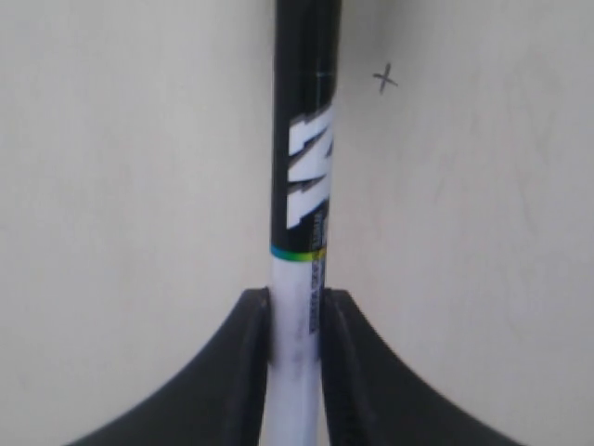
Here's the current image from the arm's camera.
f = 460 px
Please verify whether the lens is less than 4 inches from pixel x=574, y=389. Yes or no?
No

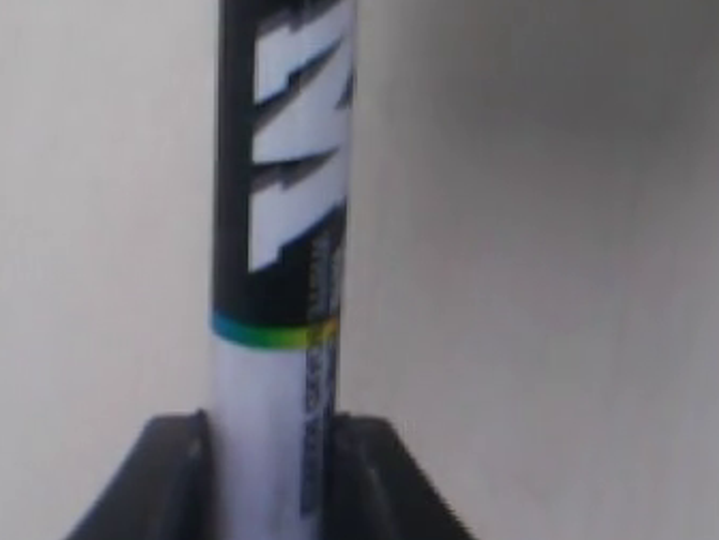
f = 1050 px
Please verify whether the lens is less than 2.5 inches from pixel x=598, y=275. Yes or no?
No

